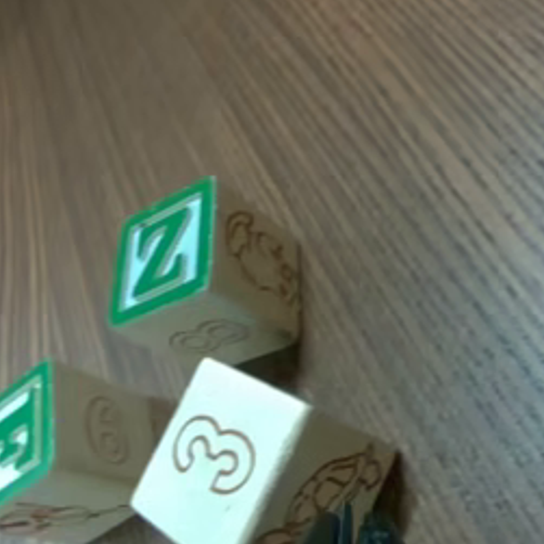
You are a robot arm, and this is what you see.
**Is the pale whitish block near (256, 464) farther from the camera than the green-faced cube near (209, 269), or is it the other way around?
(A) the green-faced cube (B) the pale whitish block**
(A) the green-faced cube

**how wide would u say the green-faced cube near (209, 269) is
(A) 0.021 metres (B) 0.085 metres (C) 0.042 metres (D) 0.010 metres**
(C) 0.042 metres

